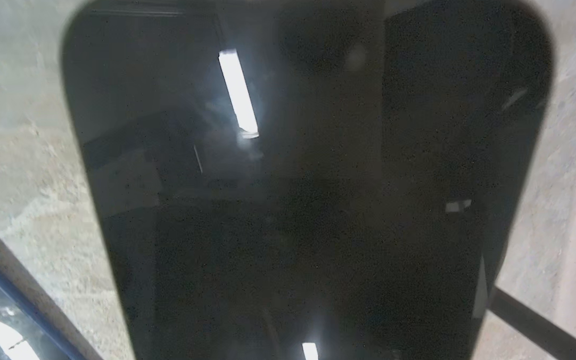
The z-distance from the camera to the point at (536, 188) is 288 mm.
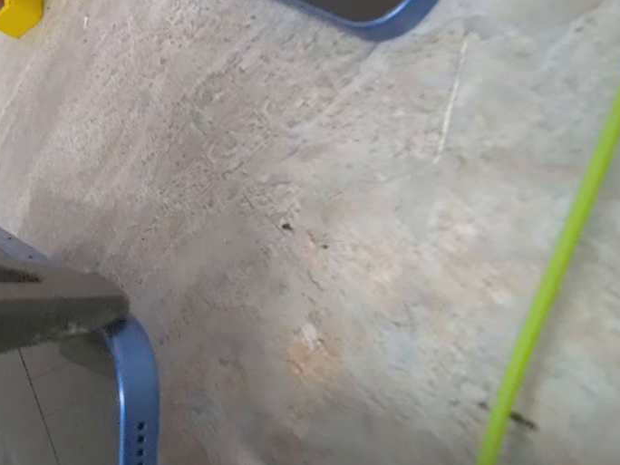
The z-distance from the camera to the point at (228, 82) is 165 mm.
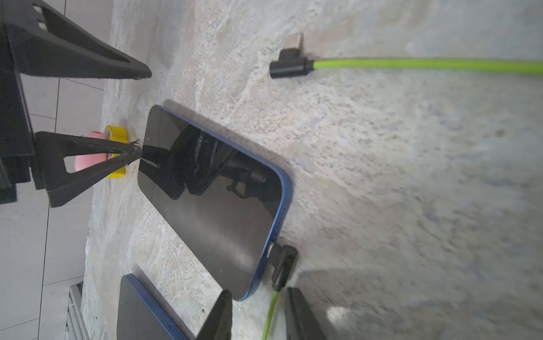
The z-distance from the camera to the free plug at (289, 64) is 98 mm.
